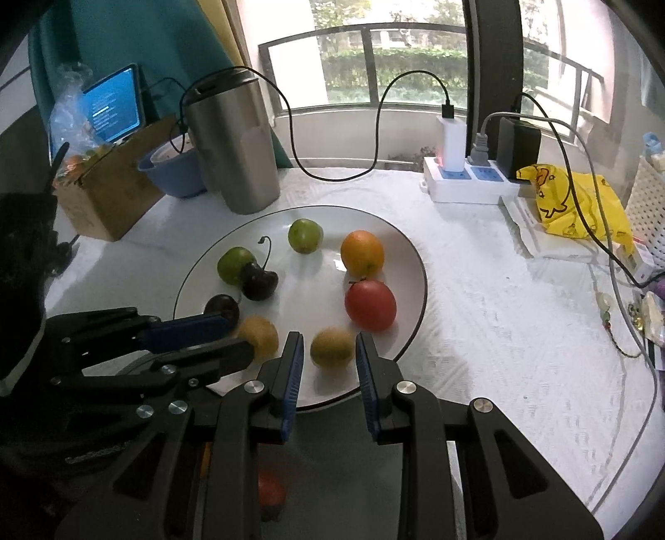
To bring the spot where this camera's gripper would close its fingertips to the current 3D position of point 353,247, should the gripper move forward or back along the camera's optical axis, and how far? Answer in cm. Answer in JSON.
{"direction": "forward", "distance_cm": 4.8}

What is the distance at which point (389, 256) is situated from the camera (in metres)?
0.182

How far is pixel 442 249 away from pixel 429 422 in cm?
17.2

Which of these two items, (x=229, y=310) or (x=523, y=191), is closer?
(x=229, y=310)

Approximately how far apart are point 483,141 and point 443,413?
29.3 cm

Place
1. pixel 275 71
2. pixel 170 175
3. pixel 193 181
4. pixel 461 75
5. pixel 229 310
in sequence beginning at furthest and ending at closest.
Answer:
1. pixel 275 71
2. pixel 461 75
3. pixel 193 181
4. pixel 170 175
5. pixel 229 310

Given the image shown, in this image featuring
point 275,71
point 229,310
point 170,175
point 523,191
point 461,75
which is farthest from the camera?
point 275,71

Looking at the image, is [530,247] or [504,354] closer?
[504,354]

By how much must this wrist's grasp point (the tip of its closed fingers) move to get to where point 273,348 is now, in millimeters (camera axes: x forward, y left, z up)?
(20, 35, -11)

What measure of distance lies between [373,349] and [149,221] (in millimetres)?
402

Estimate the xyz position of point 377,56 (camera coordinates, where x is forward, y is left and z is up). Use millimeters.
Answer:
(1235, -322, 1433)

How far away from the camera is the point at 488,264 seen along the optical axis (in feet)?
0.605

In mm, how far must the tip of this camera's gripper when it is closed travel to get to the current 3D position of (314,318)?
47

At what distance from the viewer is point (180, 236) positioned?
0.936 feet

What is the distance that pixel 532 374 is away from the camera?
117 millimetres

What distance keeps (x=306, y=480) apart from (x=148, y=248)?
0.324m

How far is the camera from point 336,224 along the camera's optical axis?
0.720 ft

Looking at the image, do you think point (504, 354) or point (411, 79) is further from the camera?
point (411, 79)

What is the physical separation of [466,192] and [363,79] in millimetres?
1705

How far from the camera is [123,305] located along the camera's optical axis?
21.6 cm

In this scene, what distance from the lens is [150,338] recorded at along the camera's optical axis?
0.386 ft

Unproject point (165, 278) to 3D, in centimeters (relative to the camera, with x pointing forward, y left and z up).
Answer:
(23.5, 17.5, -0.8)

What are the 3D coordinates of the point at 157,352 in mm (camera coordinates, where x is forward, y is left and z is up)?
(121, 101, -48)

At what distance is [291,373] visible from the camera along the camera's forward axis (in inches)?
3.51

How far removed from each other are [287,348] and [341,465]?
0.075m

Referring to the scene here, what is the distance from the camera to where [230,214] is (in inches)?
11.87

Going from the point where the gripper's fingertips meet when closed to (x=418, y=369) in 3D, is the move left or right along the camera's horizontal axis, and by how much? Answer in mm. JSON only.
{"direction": "right", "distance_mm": 54}
